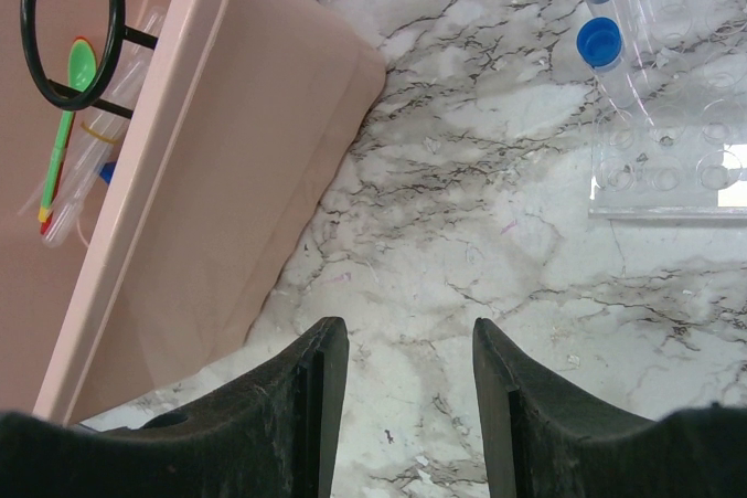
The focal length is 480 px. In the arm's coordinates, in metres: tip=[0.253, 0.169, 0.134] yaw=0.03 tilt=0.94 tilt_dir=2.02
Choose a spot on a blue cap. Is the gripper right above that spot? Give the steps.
Blue cap: at (599, 33)
Where the gripper would land: (528, 292)
Error right in the picture ≈ 0.051 m
Error up in the picture ≈ 0.091 m
Picture right, in the arm's axes = (cos(yaw), sin(yaw)) = (cos(0.03), sin(0.03)) = (1.000, 0.030)
Picture up, in the arm's axes = (-sin(yaw), cos(yaw)) = (-0.030, 1.000)
Move = error right * picture right + error up * picture up = 0.051 * (1.000, 0.030) + 0.091 * (-0.030, 1.000) = (0.048, 0.093) m
Goal = tip + move = (0.253, 0.169) + (0.048, 0.093) = (0.301, 0.262) m
Length of the move = sqrt(0.048^2 + 0.093^2) = 0.105 m
Lined up (within 0.02 m)? 0.105 >= 0.02, so no
